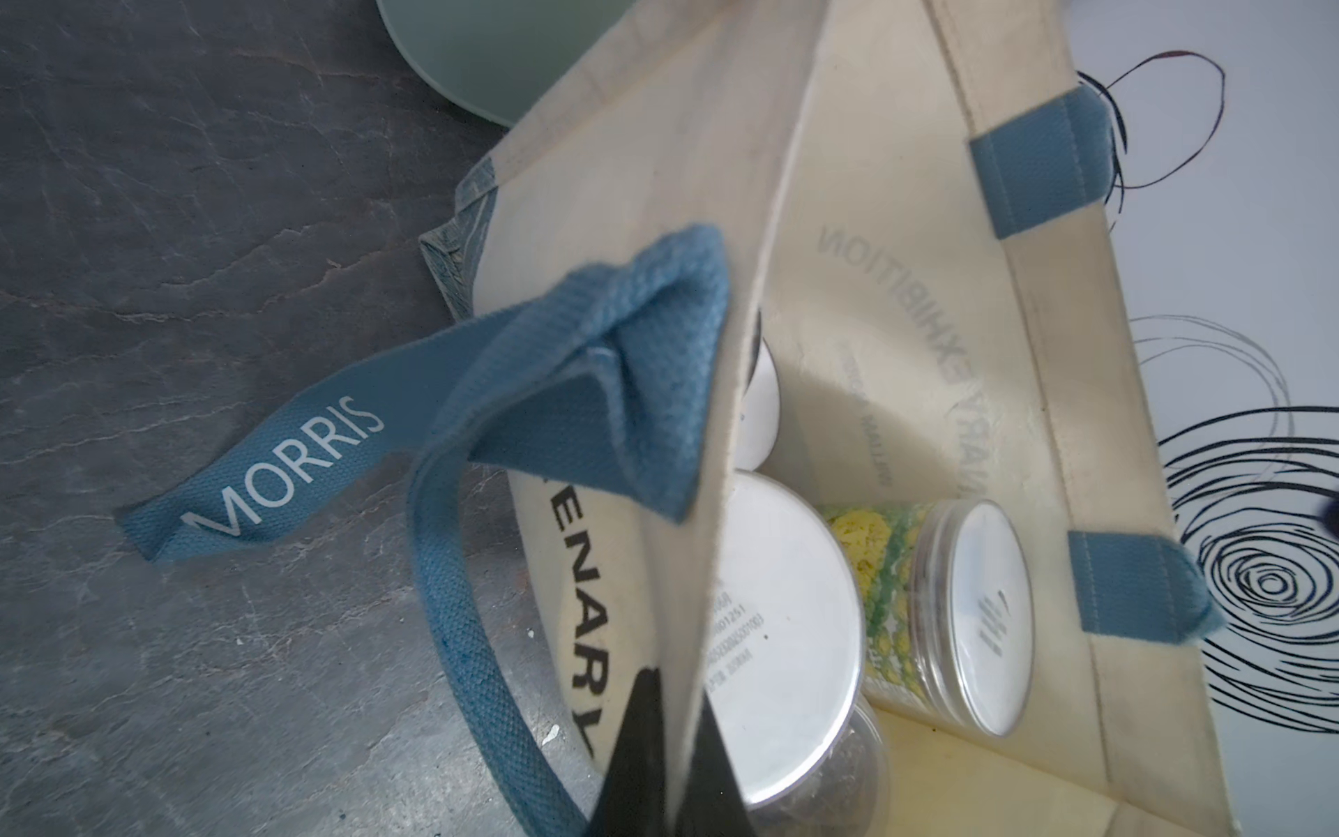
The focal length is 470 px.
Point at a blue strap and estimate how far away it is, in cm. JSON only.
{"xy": [1043, 158], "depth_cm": 17.3}
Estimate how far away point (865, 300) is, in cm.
23.6
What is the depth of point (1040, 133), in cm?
16.9
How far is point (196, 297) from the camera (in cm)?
19.6
